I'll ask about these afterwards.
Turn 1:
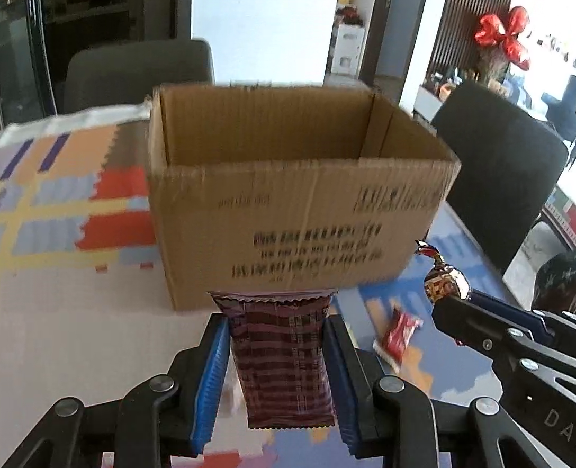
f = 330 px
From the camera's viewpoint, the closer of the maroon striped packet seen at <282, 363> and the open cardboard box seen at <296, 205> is the maroon striped packet.
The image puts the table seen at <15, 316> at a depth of 23.5 cm.
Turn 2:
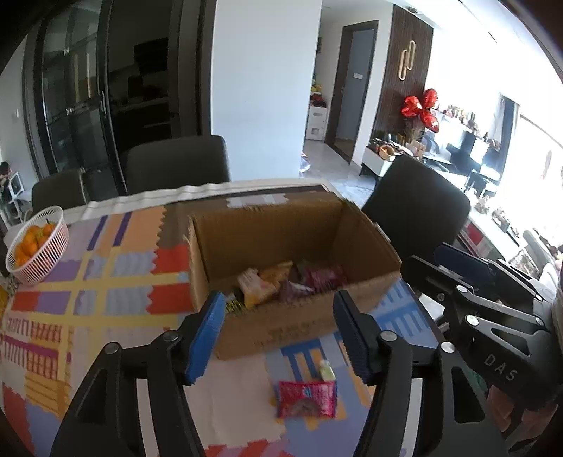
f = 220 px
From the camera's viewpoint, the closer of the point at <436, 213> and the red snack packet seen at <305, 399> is the red snack packet seen at <305, 399>.
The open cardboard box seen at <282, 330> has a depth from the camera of 22.6 cm.
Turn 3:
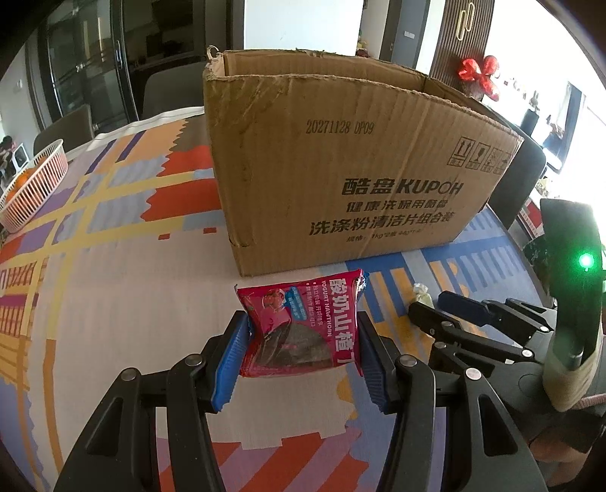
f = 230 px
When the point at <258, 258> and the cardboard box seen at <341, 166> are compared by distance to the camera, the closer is the cardboard box seen at <341, 166>.
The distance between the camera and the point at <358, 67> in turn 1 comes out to 331.6 cm.
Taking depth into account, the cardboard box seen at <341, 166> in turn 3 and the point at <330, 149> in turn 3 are 1.3 cm apart.
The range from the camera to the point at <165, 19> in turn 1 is 115.7 cm.
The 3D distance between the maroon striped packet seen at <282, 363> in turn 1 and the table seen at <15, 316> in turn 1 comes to 29.8 cm.
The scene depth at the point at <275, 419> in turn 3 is 12.9 cm.
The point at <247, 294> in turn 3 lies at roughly 11.7 cm from the camera.
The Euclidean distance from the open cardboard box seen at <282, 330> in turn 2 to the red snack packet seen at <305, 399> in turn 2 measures 11.2 cm.
